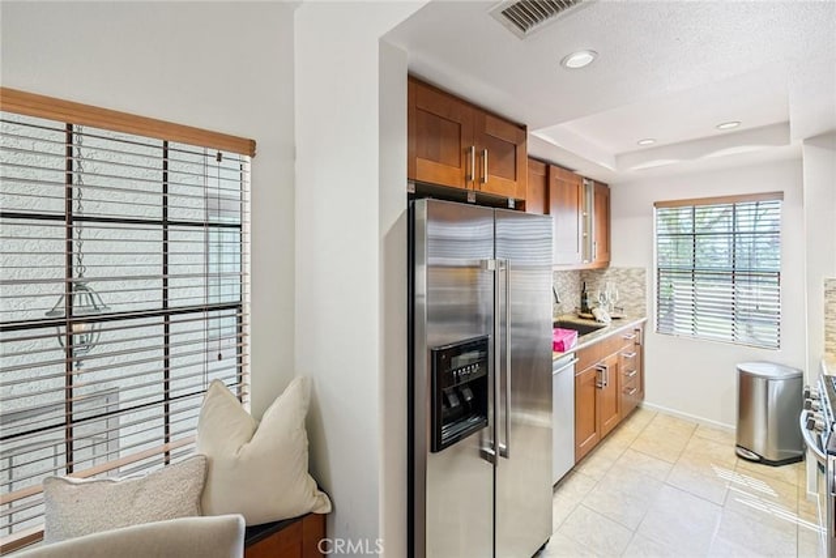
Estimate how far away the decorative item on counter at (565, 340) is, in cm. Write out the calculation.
Edge pixels: (552, 339), (577, 339)
Real span ≈ 16.7 cm
Apparent span = 577 − 552 = 25 px
Focal length ≈ 390 px
Distance from the camera = focal length × real span ÷ apparent span = 390 × 16.7 ÷ 25 = 260.5 cm
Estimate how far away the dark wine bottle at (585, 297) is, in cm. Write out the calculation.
Edge pixels: (585, 281), (585, 313)
Real span ≈ 35.5 cm
Apparent span = 313 − 281 = 32 px
Distance from the camera = focal length × real span ÷ apparent span = 390 × 35.5 ÷ 32 = 432.7 cm
